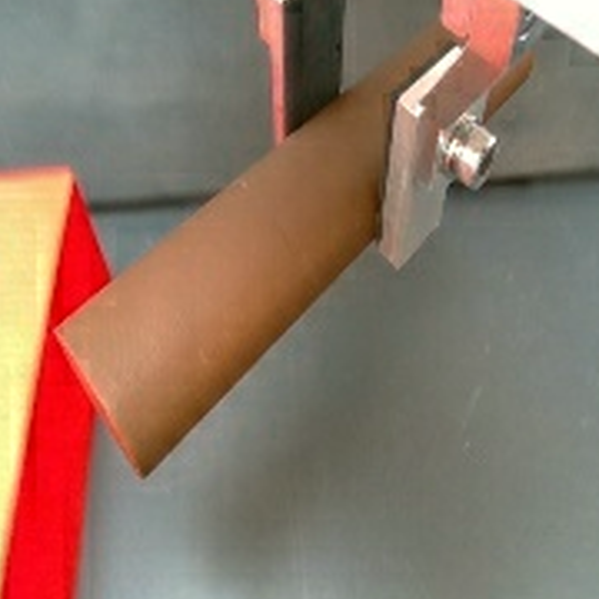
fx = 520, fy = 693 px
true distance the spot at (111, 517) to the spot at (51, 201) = 9.2 cm
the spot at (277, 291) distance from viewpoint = 12.9 cm
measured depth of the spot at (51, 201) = 20.1 cm
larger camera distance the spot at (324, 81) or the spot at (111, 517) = the spot at (111, 517)
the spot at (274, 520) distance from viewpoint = 19.4 cm
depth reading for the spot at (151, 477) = 20.3 cm
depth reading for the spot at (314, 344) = 22.8 cm
